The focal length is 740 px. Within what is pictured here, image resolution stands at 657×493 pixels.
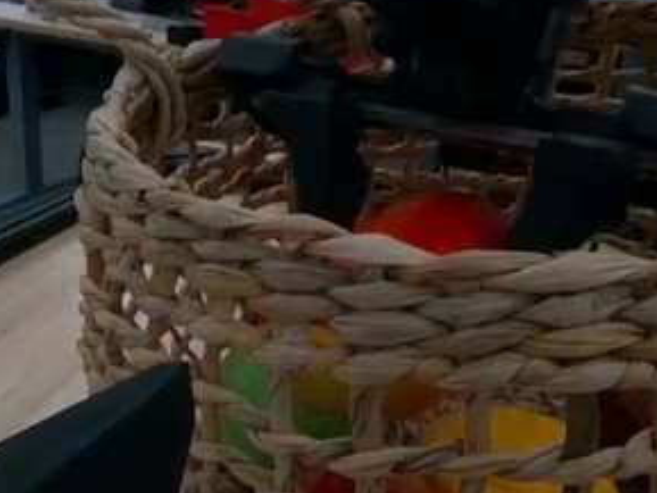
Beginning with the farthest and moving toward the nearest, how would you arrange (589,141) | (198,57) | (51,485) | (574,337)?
(198,57), (589,141), (574,337), (51,485)

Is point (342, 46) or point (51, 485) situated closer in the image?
point (51, 485)

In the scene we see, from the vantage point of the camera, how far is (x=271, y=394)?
0.166 m

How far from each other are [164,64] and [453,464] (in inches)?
6.48

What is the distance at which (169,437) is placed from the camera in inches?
3.86

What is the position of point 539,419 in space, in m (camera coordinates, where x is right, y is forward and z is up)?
(0.047, 0.159, -0.038)

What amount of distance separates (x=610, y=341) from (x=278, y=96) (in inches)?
6.55

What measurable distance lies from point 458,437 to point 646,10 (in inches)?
10.07

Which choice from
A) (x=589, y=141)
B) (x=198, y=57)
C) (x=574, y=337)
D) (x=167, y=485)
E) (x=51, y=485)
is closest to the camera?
(x=51, y=485)

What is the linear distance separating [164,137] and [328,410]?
0.136 metres

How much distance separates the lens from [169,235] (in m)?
0.161

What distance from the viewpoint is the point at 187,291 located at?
0.171 metres

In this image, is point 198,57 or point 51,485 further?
point 198,57

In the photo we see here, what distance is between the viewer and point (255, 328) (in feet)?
0.519

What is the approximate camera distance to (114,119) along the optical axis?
0.214 meters

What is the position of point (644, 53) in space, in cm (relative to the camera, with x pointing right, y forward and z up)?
(14.8, 33.4, 9.0)

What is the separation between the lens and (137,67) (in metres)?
0.247

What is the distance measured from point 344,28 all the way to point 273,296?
0.211 m

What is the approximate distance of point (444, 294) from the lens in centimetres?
14.2

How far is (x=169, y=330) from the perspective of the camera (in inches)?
7.17

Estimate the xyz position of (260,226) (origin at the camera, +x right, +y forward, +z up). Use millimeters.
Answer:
(-13, 148, 4)

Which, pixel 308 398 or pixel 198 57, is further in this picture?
pixel 198 57
